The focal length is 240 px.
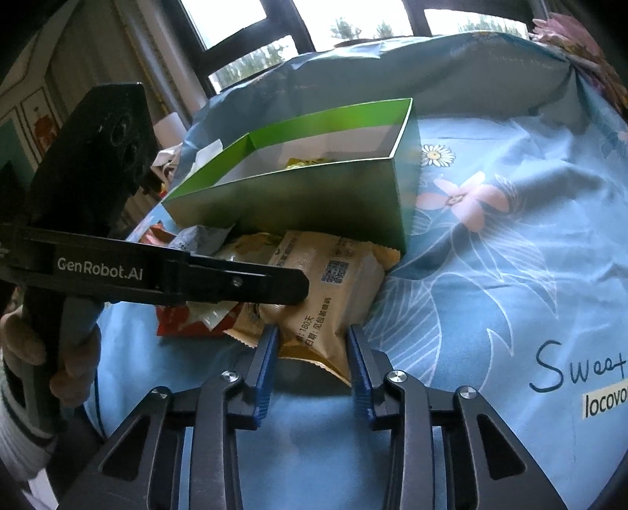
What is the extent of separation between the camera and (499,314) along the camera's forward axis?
0.10 m

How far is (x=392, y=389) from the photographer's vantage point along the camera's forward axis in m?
0.07

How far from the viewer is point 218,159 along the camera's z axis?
314 millimetres

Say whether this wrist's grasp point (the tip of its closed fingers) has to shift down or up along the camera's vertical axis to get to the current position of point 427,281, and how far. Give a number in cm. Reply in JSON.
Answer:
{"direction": "up", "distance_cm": 2.9}

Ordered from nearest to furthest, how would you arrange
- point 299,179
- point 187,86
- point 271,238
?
point 299,179
point 271,238
point 187,86

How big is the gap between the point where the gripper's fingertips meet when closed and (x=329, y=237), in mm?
58

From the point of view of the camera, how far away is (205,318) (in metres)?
0.14

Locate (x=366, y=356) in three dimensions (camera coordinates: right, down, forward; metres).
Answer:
(0.021, 0.035, 0.090)

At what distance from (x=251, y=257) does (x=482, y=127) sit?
391 millimetres

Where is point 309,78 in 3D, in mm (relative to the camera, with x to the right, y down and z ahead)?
(-5, -458, 451)

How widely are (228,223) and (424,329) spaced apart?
0.19m

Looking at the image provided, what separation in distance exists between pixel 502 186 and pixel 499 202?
20 mm

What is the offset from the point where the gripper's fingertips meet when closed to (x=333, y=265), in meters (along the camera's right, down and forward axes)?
(0.011, -0.038, 0.003)

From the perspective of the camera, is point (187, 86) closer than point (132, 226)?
Yes

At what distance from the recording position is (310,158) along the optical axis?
1.137ft

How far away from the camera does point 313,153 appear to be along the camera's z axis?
1.114 feet

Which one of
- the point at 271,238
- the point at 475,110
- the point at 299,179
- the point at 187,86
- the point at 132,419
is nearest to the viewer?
the point at 132,419

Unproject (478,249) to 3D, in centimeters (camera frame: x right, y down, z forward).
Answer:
(11.4, -1.3, 13.7)

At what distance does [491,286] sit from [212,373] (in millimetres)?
183

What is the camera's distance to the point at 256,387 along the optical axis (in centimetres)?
7.4

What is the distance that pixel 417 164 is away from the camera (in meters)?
0.20

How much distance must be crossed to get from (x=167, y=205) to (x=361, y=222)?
0.751 ft

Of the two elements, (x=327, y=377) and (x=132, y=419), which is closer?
(x=132, y=419)

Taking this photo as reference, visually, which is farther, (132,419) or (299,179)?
(299,179)

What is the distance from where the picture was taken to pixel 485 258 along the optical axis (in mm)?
130

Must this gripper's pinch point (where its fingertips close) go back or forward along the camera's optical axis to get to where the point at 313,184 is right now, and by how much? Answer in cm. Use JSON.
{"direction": "forward", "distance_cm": 2.0}

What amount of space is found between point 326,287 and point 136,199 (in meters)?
2.35
